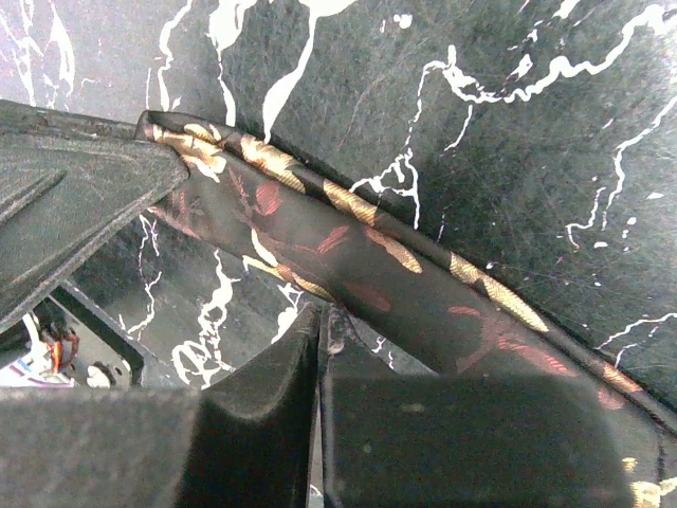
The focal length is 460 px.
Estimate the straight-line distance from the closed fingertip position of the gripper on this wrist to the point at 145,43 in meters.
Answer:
0.112

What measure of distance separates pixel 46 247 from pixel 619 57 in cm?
15.7

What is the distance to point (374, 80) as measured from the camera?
0.127 m

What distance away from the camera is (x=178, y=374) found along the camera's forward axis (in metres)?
0.252

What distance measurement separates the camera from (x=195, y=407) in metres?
0.040

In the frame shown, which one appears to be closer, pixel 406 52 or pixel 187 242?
pixel 406 52

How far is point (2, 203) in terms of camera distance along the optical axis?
0.124 metres

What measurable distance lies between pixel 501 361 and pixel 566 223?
4.2 cm

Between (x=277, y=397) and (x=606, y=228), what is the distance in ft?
0.301

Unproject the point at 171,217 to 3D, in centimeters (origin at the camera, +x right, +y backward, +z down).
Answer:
(-6.0, -16.5, -1.3)

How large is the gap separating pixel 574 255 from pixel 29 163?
149mm

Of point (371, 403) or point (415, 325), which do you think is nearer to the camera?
point (371, 403)

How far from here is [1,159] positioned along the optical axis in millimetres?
120

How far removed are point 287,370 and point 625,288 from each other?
0.091 metres

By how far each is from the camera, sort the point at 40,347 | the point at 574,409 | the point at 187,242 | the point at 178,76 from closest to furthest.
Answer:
the point at 574,409 < the point at 178,76 < the point at 187,242 < the point at 40,347

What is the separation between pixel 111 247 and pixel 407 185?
0.538 ft

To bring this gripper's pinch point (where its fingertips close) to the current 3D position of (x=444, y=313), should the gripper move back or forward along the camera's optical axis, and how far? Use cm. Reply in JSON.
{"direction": "back", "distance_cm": 1.8}

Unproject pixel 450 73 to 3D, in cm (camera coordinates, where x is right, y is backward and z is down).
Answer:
(2.8, -11.7, -4.6)

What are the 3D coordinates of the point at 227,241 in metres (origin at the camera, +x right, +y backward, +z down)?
(-0.037, -0.153, -0.004)

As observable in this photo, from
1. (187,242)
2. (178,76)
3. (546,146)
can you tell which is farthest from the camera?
(187,242)

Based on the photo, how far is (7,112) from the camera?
0.418 ft

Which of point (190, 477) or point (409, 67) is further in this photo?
point (409, 67)

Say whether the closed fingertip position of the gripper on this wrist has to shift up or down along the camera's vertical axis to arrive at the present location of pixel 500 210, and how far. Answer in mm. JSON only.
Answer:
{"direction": "up", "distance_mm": 31}

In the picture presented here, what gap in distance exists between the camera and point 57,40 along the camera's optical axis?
0.602ft

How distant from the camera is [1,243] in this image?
0.128 meters

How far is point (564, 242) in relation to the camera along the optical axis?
120 mm

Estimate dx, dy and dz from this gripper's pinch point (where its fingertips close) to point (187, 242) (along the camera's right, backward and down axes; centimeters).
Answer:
(-5.9, -4.9, -2.4)
